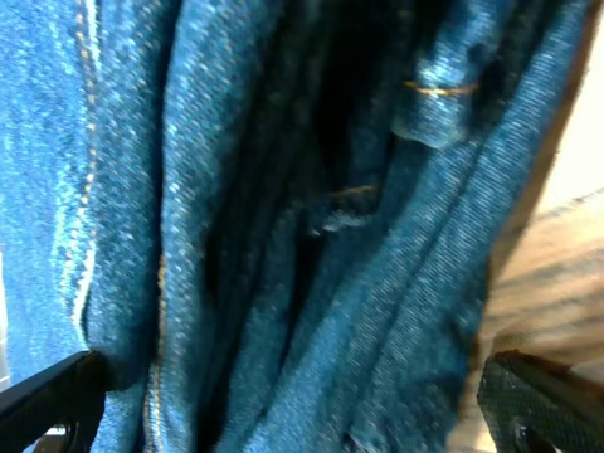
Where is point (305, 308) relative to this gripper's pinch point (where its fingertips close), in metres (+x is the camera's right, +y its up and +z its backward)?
(0.003, 0.014, -0.005)

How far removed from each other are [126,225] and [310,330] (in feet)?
0.170

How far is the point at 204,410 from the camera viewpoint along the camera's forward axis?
108 millimetres

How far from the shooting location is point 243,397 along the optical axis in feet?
0.355

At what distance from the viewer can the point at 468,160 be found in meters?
0.078

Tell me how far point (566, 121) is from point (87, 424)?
0.384ft

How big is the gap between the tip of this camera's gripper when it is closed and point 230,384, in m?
0.021

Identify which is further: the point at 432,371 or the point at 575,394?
the point at 432,371

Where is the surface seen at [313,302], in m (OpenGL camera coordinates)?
(0.003, -0.018, -0.099)

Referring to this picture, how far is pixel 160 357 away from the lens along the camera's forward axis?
9.0 centimetres

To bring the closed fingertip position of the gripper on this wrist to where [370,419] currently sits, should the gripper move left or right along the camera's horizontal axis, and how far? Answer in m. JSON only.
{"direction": "right", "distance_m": 0.018}

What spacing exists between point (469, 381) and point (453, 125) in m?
0.069

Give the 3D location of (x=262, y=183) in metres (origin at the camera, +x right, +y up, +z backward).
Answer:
(-0.007, 0.007, -0.070)

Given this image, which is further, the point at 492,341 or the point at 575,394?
the point at 492,341

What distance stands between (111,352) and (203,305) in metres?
0.029

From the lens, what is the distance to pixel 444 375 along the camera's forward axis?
0.098 m

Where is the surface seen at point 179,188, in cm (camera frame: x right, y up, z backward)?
(-1.8, 0.6, -6.0)

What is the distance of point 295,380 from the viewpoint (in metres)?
0.104

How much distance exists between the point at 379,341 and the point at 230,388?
0.137 ft

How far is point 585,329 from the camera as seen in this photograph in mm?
85

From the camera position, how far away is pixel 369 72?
0.230 feet

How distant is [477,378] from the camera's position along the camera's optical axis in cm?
10.3

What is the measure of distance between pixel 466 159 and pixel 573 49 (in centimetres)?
2.5
